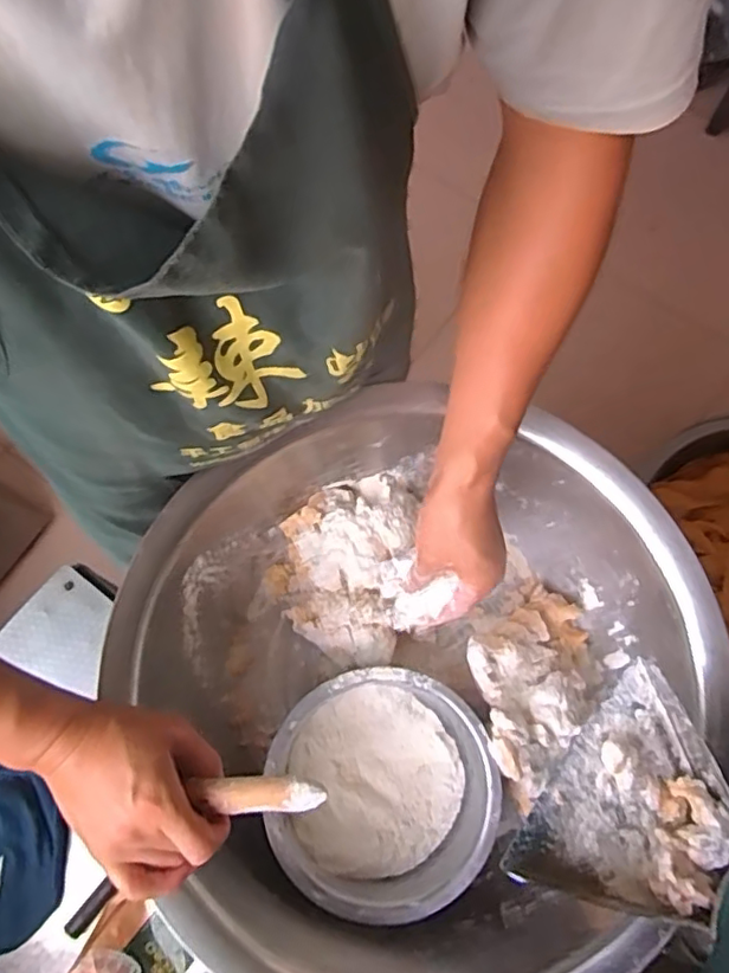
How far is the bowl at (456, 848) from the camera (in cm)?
56.6
